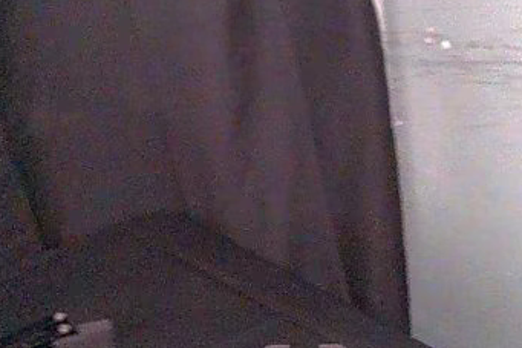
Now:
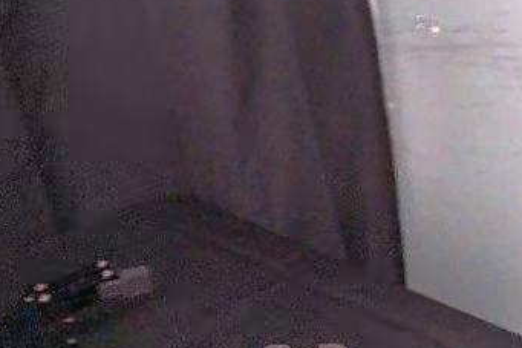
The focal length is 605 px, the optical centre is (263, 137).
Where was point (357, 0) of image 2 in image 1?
[363, 9]
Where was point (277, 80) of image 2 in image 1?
[277, 92]
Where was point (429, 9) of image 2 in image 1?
[439, 22]
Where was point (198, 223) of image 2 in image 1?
[185, 242]
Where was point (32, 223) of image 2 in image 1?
[14, 235]
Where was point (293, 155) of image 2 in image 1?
[292, 171]
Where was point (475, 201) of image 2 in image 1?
[483, 228]
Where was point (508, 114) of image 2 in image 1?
out of view
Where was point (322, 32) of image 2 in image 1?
[325, 43]
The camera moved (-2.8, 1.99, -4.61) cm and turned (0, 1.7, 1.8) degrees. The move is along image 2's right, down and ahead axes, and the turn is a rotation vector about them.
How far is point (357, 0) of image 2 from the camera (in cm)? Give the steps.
In image 1: (363, 9)
Lens distortion: small
Without the rotation = (363, 9) rotated by (0, -1.7, -1.8) degrees = (341, 7)
Shift in x = 341 - 357 = -16 px
Pixels from centre = 341 - 263 = 78 px
Depth = (focal length * move right - pixels from centre * move ahead) / shift = (605 * (-2.8) - 78 * (-4.61)) / (-16) = (-1694 - (-359.58)) / (-16) = -1334.42 / (-16) = 83.4 cm
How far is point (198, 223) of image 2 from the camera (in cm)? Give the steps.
In image 1: (185, 242)
Lens distortion: small
Without the rotation = (185, 242) rotated by (0, -1.7, -1.8) degrees = (170, 245)
Shift in x = 170 - 198 = -28 px
Pixels from centre = 170 - 263 = -93 px
Depth = (focal length * move right - pixels from centre * move ahead) / shift = (605 * (-2.8) - (-93) * (-4.61)) / (-28) = (-1694 - 428.73) / (-28) = -2122.73 / (-28) = 75.8 cm
